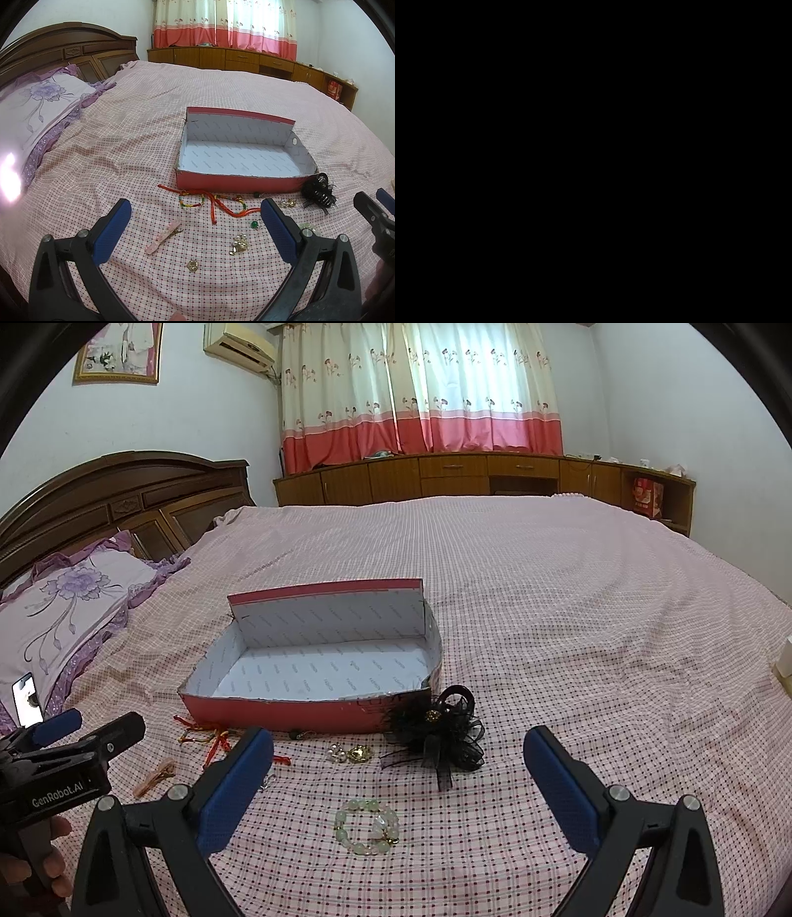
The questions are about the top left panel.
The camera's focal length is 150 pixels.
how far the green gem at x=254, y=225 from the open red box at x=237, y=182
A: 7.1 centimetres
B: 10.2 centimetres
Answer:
A
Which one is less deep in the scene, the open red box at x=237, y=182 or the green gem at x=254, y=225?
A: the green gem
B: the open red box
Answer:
A
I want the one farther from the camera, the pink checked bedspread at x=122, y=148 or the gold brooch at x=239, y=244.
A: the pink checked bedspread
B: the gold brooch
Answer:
A
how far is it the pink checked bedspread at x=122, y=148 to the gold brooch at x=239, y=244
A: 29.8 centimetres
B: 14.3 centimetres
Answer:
A
